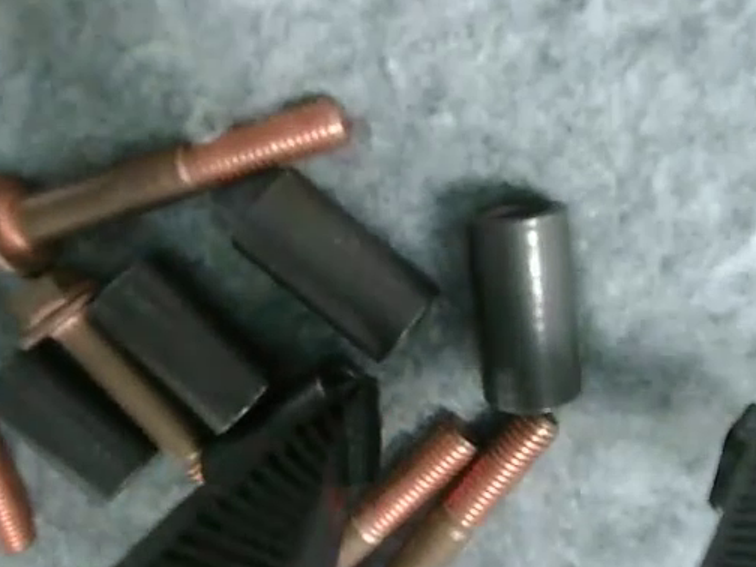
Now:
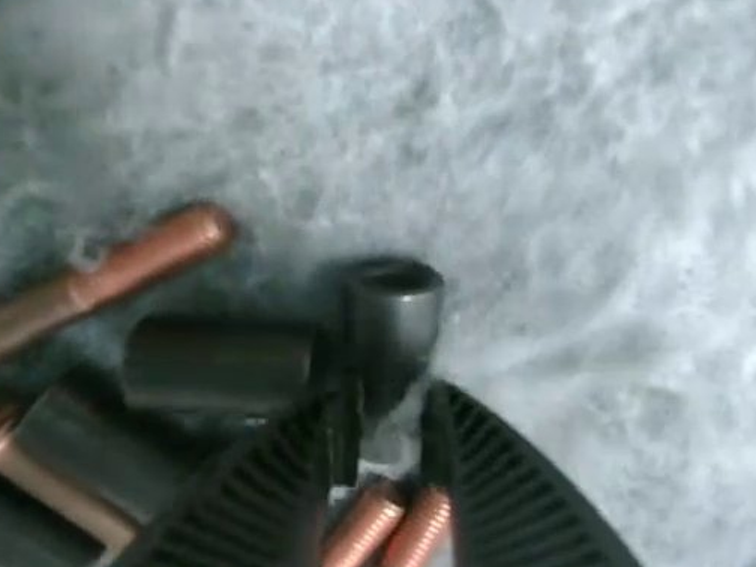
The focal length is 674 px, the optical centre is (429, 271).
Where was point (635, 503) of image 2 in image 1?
hidden
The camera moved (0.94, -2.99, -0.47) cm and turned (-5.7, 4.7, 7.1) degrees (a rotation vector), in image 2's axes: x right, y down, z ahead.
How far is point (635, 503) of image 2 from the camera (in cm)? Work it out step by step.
In image 1: hidden, so can't triangulate
Estimated depth ~ 14.6 cm
